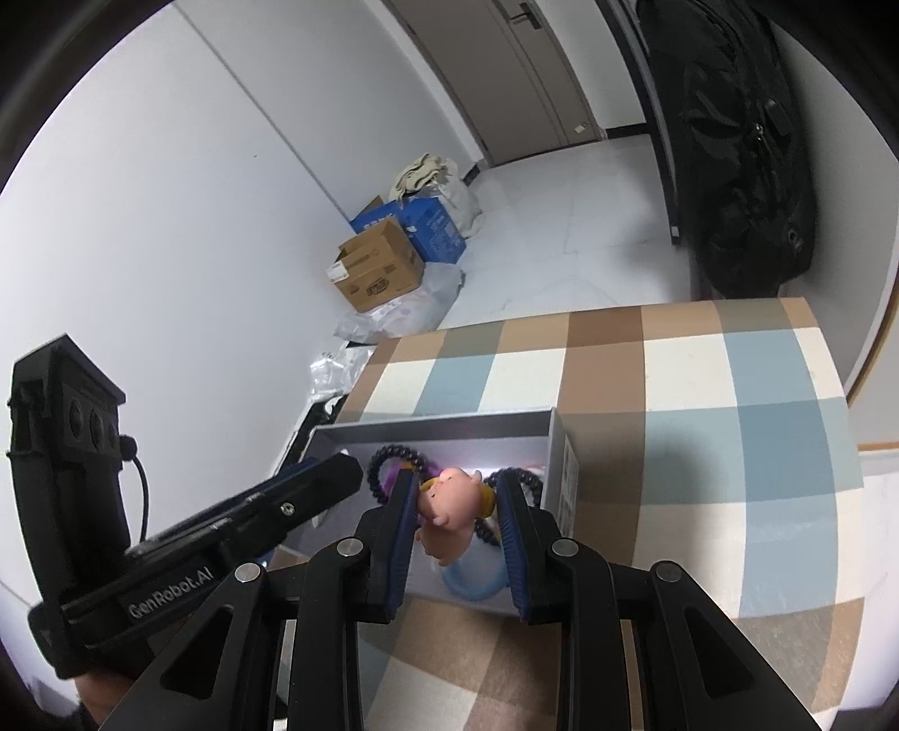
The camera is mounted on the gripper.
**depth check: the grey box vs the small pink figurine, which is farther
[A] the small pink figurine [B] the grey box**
B

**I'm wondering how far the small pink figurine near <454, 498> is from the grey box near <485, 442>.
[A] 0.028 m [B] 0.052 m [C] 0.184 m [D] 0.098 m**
D

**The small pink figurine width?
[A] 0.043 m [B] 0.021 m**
B

